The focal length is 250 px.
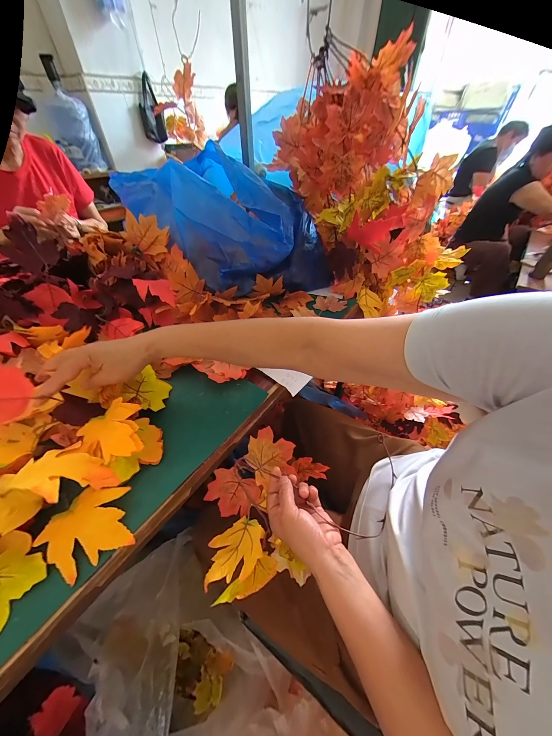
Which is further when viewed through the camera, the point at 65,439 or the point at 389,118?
the point at 389,118

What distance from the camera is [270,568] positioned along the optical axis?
1.045 ft

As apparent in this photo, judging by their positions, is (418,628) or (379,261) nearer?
(418,628)

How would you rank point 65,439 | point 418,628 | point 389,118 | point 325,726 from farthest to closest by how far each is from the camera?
point 389,118
point 325,726
point 65,439
point 418,628

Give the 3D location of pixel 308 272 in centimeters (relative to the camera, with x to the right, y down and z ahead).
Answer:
(8.2, -23.8, 62.5)

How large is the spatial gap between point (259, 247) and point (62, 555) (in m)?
0.508

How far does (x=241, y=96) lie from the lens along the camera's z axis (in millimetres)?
650

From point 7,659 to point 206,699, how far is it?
0.397 metres

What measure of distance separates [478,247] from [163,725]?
251.8cm

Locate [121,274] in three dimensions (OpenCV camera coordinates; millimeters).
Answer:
(-324, -195, 526)

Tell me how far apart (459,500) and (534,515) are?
0.055 m

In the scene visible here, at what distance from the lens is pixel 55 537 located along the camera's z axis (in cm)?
26.8

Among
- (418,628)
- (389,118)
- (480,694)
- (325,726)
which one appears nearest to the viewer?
(480,694)

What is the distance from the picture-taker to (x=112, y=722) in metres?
0.368

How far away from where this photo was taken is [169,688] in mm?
377

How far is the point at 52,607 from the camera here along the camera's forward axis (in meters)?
0.241

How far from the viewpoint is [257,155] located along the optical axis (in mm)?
742

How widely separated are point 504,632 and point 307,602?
0.273 m

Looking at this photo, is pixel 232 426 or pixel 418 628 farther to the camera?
pixel 232 426

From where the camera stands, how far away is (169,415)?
15.63 inches

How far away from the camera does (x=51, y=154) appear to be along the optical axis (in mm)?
888

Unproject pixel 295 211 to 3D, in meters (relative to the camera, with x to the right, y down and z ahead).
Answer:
(0.047, -0.379, 0.606)

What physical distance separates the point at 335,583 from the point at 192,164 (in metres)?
1.090
